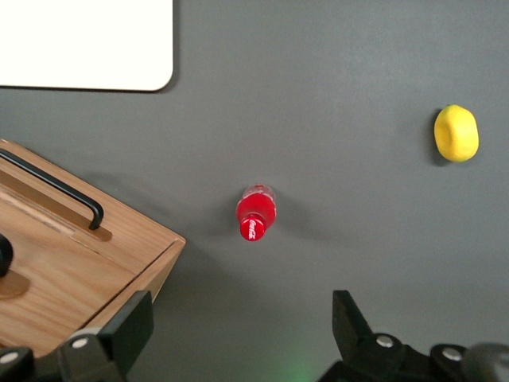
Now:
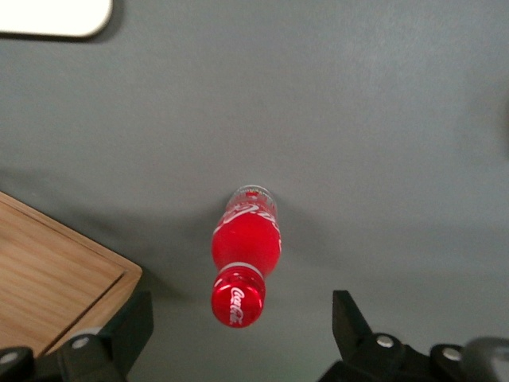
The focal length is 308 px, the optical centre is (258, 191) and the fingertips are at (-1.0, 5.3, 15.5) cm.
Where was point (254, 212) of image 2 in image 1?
[260, 192]
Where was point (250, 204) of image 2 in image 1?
[258, 189]
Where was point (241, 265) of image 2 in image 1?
[253, 213]
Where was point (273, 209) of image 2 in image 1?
[273, 196]
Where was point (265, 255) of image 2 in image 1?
[266, 213]
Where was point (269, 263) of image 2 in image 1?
[269, 218]
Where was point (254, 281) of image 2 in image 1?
[261, 219]
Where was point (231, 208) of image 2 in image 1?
[247, 192]
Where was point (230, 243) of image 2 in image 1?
[246, 205]
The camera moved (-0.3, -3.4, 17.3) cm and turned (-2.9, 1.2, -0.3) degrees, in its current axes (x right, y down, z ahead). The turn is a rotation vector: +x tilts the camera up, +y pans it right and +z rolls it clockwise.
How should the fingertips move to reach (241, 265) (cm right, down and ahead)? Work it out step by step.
In image 1: (253, 213)
Lens distortion: small
With the camera's turn undone = (253, 213) rotated by (2.9, -1.2, 0.3) degrees = (246, 197)
Parallax in y = 197 - 265 = -68 px
Pixels from centre = 197 - 191 = 6 px
Depth = (focal length × move down - pixels from centre × move ahead) / parallax = (308 × (-3.4) - 6 × 17.3) / (-68) = (-1047.2 - 103.8) / (-68) = -1151 / (-68) = 16.9 cm
Right of the camera = (x - centre x) × depth / focal length = (241 - 258) × 16.9 / 308 = -0.9 cm
Down from the camera = (y - centre y) × depth / focal length = (265 - 191) × 16.9 / 308 = 4.1 cm
From the fingertips = (right, down, depth) - fingertips = (-0.9, 4.1, 16.9) - (-1.0, 5.3, 15.5) = (0.1, -1.2, 1.4) cm
Between the fingers? no
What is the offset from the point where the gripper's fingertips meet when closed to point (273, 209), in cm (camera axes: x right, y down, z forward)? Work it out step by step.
In image 1: (273, 196)
Lens distortion: small
With the camera's turn undone = (273, 196) rotated by (2.9, -1.2, 0.3) degrees = (267, 180)
Parallax in y = 180 - 209 = -29 px
Pixels from centre = 180 - 191 = -11 px
Depth = (focal length × move down - pixels from centre × move ahead) / parallax = (308 × (-3.4) - (-11) × 17.3) / (-29) = (-1047.2 - (-190.3)) / (-29) = -856.9 / (-29) = 29.5 cm
Right of the camera = (x - centre x) × depth / focal length = (273 - 258) × 29.5 / 308 = 1.4 cm
Down from the camera = (y - centre y) × depth / focal length = (209 - 191) × 29.5 / 308 = 1.7 cm
From the fingertips = (right, down, depth) - fingertips = (1.4, 1.7, 29.5) - (-1.0, 5.3, 15.5) = (2.4, -3.6, 14.0) cm
Between the fingers? no
